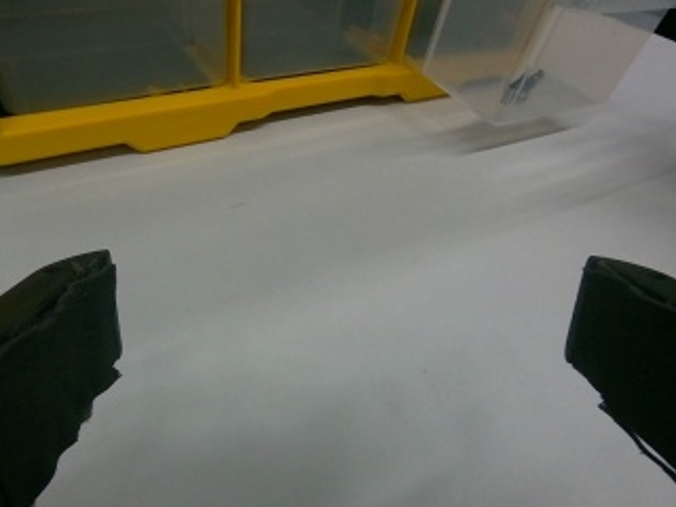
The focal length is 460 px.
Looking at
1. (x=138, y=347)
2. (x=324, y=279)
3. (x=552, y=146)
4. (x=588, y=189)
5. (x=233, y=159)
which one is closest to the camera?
(x=138, y=347)

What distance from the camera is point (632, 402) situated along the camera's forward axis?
0.08 metres

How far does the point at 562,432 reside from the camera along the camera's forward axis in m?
0.17

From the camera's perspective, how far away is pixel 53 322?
67mm

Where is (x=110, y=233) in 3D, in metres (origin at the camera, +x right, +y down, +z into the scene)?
(-0.101, -0.009, 0.195)

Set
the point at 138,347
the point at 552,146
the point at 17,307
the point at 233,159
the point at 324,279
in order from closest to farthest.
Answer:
the point at 17,307
the point at 138,347
the point at 324,279
the point at 233,159
the point at 552,146

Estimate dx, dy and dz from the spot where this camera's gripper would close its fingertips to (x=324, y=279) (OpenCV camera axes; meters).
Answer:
(-0.006, 0.004, 0.085)

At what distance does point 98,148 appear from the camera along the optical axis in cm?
23.8

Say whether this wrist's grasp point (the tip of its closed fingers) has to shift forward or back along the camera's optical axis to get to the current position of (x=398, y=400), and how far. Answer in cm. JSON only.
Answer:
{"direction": "forward", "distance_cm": 4.9}

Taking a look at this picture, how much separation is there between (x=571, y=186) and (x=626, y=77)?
23.8cm

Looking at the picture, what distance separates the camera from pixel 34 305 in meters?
0.07

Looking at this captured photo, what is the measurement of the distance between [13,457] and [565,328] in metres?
0.20

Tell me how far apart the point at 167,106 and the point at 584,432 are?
23.5 centimetres

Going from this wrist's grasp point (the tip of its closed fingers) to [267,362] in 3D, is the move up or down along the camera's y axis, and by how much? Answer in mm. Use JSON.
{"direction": "down", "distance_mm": 32}

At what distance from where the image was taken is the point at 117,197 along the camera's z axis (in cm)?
21.3

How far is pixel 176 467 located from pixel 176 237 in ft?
0.33

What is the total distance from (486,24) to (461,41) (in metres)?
0.02

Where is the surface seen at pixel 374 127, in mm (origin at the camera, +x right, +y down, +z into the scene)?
(23, -82, 302)

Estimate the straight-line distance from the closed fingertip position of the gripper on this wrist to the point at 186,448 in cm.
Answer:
7.4

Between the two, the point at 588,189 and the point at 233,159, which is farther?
the point at 588,189

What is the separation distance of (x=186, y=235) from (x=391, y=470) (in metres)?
0.13

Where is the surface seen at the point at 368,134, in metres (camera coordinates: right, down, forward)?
(0.019, -0.076, 0.295)

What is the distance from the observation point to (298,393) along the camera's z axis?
6.21 inches

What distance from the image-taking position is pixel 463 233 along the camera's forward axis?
237 mm

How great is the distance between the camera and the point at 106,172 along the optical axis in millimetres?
226

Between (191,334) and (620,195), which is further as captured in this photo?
(620,195)

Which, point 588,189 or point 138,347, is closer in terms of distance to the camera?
point 138,347
